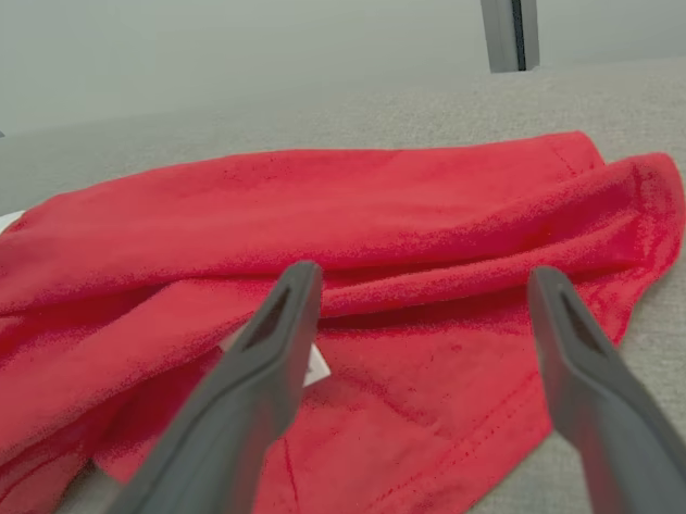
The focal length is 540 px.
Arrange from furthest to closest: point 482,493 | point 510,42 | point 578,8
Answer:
point 510,42
point 578,8
point 482,493

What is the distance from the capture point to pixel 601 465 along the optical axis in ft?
0.22

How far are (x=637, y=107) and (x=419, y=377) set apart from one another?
209mm

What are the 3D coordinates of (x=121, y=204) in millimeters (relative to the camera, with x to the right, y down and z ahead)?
(-100, -24, 260)

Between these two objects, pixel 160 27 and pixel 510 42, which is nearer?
pixel 510 42

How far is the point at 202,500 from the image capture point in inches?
2.61

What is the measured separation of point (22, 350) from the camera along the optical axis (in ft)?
0.69

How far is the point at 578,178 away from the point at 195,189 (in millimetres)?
172

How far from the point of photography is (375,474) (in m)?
0.15

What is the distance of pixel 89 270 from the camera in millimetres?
207

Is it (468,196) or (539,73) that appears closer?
(468,196)

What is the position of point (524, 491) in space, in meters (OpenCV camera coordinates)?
(0.050, 0.065, 0.141)

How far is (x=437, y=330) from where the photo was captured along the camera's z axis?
17.9 cm

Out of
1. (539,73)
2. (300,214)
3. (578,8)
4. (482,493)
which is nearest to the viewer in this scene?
(482,493)

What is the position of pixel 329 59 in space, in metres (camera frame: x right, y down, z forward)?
(-0.017, -0.267, 0.726)

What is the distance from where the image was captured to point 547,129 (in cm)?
27.4

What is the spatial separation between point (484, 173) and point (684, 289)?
3.81 inches

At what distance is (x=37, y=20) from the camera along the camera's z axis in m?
0.87

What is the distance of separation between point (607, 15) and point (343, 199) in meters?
0.51

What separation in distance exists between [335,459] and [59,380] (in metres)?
0.09

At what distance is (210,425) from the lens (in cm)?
7.5

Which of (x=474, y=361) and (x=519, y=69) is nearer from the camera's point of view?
(x=474, y=361)

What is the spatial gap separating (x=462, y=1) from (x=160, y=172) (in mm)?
482
